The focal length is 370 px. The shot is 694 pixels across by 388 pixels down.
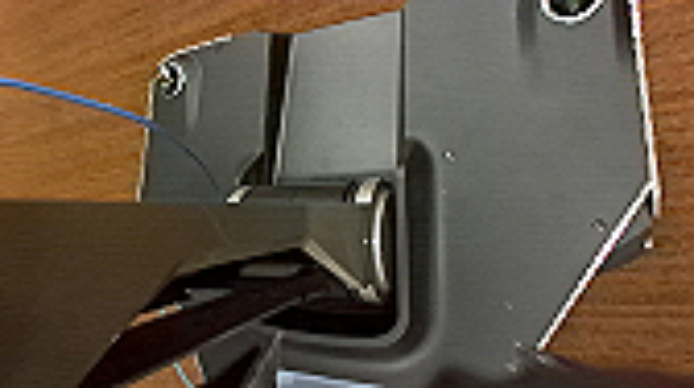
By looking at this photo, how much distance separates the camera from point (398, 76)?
0.470 meters

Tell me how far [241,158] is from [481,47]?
1.082 ft

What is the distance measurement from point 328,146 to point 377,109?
0.264 ft

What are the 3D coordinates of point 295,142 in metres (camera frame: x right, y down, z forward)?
(-0.070, -0.071, 0.516)

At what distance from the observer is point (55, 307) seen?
0.118m

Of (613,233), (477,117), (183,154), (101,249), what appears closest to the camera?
(101,249)

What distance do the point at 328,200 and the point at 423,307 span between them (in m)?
0.149

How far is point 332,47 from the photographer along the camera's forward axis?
1.737ft

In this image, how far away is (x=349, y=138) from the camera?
0.484 m

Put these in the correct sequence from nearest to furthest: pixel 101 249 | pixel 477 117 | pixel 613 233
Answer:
1. pixel 101 249
2. pixel 613 233
3. pixel 477 117

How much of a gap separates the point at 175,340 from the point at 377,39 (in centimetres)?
45.0

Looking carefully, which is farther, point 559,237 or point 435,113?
point 435,113

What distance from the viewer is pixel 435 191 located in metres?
0.393

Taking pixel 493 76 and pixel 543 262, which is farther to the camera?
pixel 493 76

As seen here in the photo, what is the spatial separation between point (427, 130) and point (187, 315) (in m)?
0.309

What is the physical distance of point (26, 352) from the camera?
0.110 meters

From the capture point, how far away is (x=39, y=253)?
11.7cm

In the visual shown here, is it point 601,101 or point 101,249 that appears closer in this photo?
point 101,249

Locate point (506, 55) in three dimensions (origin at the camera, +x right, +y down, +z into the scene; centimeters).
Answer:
(16.8, -14.6, 39.3)

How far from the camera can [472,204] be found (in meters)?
0.380

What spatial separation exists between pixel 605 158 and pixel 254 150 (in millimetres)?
401

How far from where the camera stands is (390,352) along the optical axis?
1.265 ft

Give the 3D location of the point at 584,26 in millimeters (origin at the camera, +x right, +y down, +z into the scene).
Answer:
(234, -165, 366)
